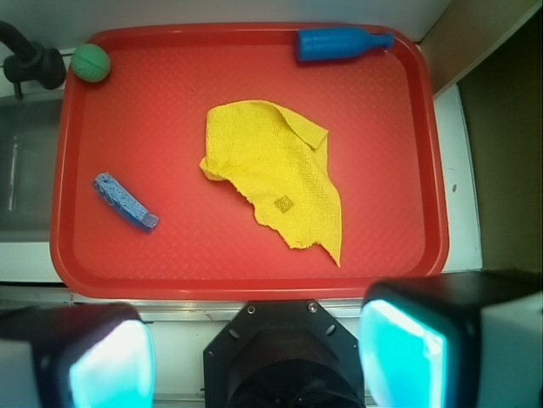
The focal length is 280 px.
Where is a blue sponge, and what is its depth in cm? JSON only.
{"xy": [125, 202], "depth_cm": 26.4}
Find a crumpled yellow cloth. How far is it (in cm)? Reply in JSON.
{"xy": [275, 174], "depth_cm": 28.4}
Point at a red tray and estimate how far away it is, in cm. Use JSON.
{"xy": [247, 285], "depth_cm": 27.4}
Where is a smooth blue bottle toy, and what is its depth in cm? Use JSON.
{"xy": [340, 43], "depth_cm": 29.4}
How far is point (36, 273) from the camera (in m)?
0.29
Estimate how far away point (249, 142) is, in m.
0.29
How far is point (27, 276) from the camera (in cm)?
28.6
